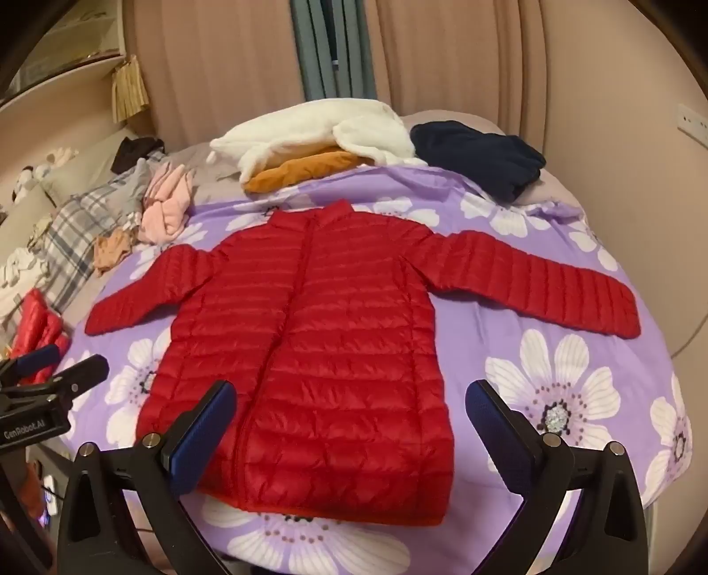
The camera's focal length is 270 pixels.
**Farther one, the surface at (571, 366) or the surface at (425, 91)?**
Farther: the surface at (425, 91)

**What's the spatial distance between the surface at (571, 366) and the surface at (368, 513)? Use m. A rough figure will do.**
I'd say 0.29 m.

**Which is at less depth: the surface at (368, 513) or the surface at (405, 151)?**
The surface at (368, 513), by the look of it.

**What is the distance between the camera and the surface at (177, 157)? Use m. A rough figure will do.**
1.01 m.

**The surface at (348, 107) and the surface at (317, 441): which one is nearer to the camera?**
I'd say the surface at (317, 441).

**What's the 3D distance the surface at (425, 91) to the surface at (177, 157)? Use m. A rough figure will do.**
Roughly 1.23 m.

